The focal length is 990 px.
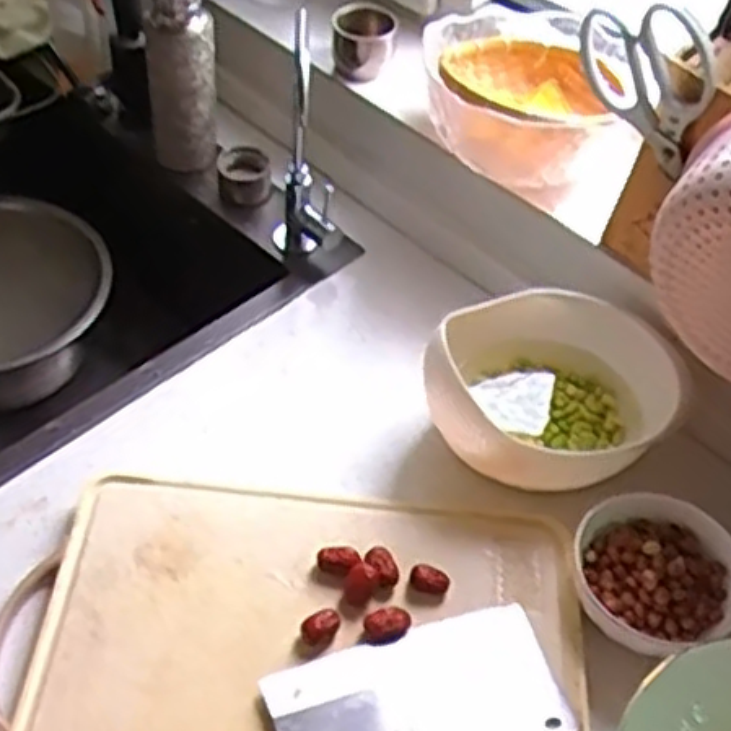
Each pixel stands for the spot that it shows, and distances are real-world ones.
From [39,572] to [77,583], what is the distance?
0.032 meters

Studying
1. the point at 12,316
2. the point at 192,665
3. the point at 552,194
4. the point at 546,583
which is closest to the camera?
the point at 192,665

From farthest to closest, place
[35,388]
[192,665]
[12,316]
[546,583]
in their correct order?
[12,316]
[35,388]
[546,583]
[192,665]

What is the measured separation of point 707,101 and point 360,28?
424 millimetres

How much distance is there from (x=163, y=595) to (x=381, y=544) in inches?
6.57

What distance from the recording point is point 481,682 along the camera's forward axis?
657 mm

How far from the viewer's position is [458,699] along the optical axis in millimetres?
648

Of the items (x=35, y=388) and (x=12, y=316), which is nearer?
(x=35, y=388)

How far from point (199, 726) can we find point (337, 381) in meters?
0.354

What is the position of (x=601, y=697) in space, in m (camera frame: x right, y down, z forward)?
(0.158, 0.223, 0.665)

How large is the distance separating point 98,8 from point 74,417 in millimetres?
447

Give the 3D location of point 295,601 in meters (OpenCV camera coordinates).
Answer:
(-0.049, 0.166, 0.689)

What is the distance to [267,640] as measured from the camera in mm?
659

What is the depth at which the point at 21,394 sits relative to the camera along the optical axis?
1036 millimetres

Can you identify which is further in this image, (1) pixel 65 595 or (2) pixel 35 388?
(2) pixel 35 388

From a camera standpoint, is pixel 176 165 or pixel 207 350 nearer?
pixel 207 350

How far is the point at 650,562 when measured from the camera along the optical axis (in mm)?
716

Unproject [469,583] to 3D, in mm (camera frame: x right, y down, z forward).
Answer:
(75, 157, 713)

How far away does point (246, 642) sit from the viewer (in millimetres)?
653

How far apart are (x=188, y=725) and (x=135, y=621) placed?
0.277ft

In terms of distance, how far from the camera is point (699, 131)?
0.730m

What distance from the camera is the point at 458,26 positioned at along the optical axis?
3.101ft

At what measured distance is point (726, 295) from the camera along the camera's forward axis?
65.9 centimetres
